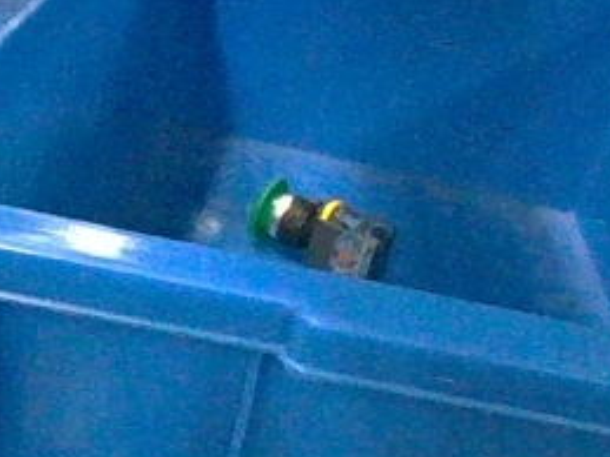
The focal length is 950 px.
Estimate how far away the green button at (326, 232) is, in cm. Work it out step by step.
Physical span ≈ 7.9 cm
Opposite edges: (260, 200), (383, 261)
Span in the image = √((383 − 260)² + (261 − 200)²) = 137 px
Depth = focal length × physical span / span in the image = 950 × 7.9 / 137 = 54.8 cm
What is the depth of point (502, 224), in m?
0.672
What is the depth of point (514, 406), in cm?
21.2
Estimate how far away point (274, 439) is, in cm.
23.6
